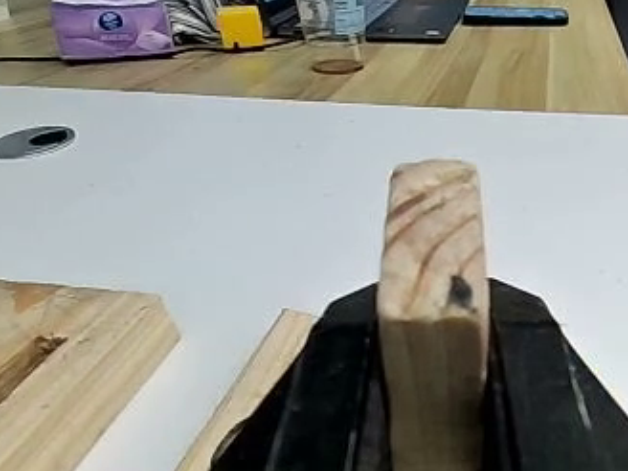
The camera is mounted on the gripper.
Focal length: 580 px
Question: What's the depth of the short crossbar near (437, 435) in this frame?
Answer: ~2.8 inches

Question: What's the depth of pixel (192, 6) in this frame?
Answer: ~32.8 inches

Question: What's the depth of pixel (437, 305) in this frame?
Answer: ~2.5 inches

Question: What's the depth of pixel (217, 23) in this frame?
Answer: ~31.0 inches

Question: What's the depth of pixel (512, 31) in this frame?
Answer: ~30.6 inches

Question: What's the depth of pixel (217, 313) in this frame?
Answer: ~10.7 inches

